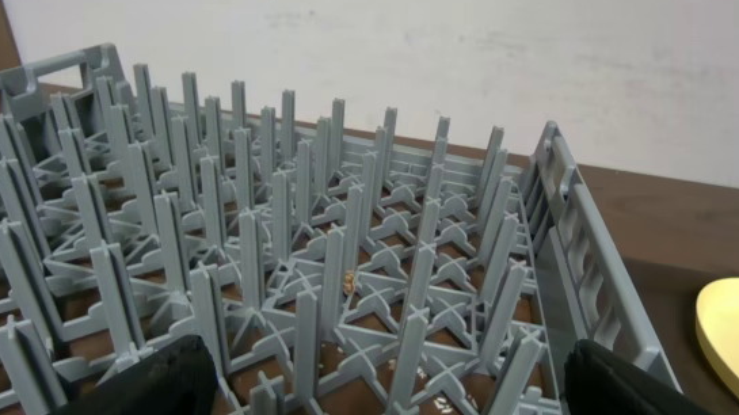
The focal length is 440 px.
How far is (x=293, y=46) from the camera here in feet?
1.87

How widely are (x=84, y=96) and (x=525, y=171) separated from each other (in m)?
0.47

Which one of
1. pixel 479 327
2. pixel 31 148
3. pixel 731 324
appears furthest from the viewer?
pixel 31 148

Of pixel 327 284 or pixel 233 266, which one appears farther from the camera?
pixel 233 266

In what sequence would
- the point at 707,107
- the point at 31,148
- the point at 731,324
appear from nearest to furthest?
the point at 731,324, the point at 31,148, the point at 707,107

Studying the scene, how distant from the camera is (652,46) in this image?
518 millimetres

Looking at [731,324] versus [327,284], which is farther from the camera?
[731,324]

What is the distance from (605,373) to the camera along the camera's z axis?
79mm

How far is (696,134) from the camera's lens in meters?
0.56

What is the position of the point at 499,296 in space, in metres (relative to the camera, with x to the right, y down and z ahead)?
(0.076, 0.052, 0.255)

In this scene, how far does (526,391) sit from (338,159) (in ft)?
0.98

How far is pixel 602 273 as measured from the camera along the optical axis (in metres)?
0.25

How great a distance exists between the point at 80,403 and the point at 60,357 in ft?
0.84

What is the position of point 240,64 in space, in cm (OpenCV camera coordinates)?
(-17.1, -19.1, 59.2)

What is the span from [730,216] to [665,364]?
18.56 inches

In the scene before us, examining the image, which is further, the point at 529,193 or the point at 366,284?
the point at 529,193

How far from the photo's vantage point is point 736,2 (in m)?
0.48

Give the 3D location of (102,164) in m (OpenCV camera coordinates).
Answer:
(-0.264, -0.042, 0.445)

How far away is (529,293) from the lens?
0.35 m

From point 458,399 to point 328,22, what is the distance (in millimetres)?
464

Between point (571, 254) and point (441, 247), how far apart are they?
11.8 centimetres

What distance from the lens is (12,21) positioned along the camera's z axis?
0.60 meters

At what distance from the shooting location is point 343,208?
1.360 feet
